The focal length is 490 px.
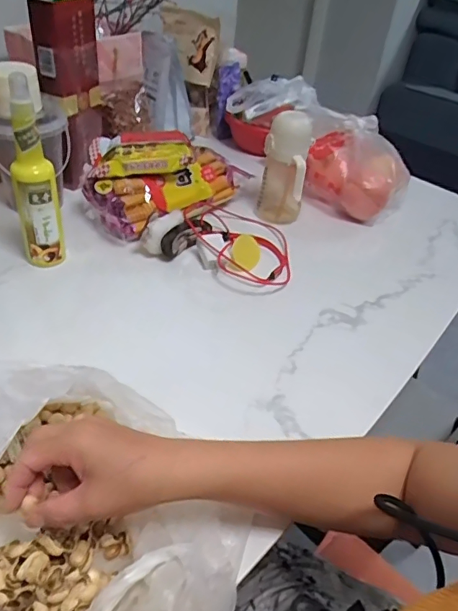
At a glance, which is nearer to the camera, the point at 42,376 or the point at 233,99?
the point at 42,376

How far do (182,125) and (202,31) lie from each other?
18.3 centimetres

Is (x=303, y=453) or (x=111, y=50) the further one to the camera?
(x=111, y=50)

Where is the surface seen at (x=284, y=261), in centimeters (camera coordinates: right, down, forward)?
(8.3, -6.6, 73.3)

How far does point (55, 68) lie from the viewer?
2.405 feet

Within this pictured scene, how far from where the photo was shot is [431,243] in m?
0.814

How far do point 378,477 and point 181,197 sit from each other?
1.773 feet

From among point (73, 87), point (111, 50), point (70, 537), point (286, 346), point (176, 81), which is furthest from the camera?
point (176, 81)

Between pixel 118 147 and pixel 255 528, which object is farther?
pixel 118 147

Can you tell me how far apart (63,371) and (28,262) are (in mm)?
319

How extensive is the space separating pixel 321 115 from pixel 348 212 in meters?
0.187

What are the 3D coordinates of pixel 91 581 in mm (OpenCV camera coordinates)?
(-101, 202, 358)

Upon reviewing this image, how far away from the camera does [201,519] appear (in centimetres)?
41.0

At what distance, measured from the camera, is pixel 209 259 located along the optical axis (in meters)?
0.702

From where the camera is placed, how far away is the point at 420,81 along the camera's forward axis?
210.7 centimetres

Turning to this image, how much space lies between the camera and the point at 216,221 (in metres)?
0.782

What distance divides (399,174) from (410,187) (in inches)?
4.39

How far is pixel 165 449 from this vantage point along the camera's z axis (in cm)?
36.8

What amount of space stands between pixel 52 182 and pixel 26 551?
0.430 metres

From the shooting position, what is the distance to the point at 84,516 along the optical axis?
340mm

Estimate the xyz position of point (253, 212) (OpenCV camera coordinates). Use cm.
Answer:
(4.1, -15.8, 83.0)

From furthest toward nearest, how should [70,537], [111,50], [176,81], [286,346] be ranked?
[176,81] → [111,50] → [286,346] → [70,537]

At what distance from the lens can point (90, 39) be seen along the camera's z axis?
0.747m
